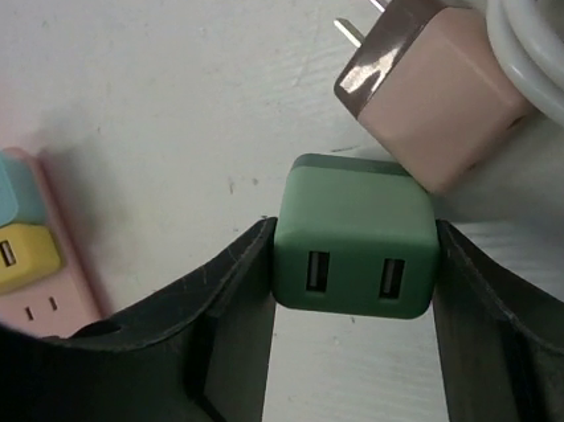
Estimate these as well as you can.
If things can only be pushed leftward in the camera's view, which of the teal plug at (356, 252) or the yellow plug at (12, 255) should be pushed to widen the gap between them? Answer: the yellow plug
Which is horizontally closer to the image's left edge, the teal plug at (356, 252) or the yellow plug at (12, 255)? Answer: the yellow plug
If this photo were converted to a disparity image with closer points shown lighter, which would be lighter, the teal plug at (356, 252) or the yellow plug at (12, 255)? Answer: the teal plug
